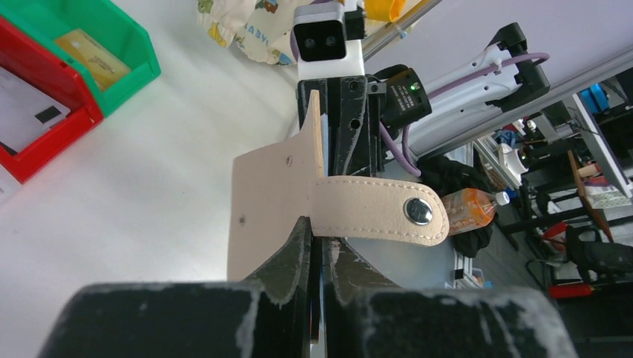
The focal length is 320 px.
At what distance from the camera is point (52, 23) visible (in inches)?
17.46

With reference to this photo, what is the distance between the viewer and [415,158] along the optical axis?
97.0cm

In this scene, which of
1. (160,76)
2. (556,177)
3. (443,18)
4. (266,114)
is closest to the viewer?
(160,76)

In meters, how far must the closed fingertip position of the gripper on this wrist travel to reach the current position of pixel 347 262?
0.061

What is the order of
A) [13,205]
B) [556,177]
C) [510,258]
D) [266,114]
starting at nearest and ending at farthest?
[13,205], [266,114], [510,258], [556,177]

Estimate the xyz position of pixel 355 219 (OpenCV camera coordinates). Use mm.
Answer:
(12, 14, 111)

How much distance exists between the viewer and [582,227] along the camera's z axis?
3431 mm

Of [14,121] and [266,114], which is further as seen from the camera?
[266,114]

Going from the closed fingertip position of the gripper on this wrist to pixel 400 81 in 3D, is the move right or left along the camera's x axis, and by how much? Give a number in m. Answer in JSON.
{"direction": "right", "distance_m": 0.085}

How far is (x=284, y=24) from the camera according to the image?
0.538 meters

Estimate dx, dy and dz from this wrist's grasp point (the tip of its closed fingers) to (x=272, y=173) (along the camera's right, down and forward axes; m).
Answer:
(-0.028, -0.023, 0.048)

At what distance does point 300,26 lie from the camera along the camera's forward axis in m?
0.257

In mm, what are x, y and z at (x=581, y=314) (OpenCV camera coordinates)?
(2890, 1495, 3553)

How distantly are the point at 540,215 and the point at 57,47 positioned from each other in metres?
4.660

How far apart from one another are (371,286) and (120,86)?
0.475 m

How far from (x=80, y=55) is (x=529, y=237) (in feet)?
14.693

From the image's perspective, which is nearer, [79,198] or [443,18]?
[79,198]

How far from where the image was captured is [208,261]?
0.464 m

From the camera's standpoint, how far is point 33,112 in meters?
0.377

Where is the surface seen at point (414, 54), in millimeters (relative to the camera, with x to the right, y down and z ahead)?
(227, -308, 787)

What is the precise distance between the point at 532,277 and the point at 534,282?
5.4cm

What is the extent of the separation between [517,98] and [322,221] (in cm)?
44.7

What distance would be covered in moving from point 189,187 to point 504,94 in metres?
0.464

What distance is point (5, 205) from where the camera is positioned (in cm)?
34.5

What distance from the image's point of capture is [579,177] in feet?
9.250

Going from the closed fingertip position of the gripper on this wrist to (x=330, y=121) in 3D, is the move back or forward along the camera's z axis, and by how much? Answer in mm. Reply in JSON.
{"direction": "forward", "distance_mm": 110}

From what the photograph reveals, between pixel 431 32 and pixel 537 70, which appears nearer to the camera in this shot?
pixel 537 70
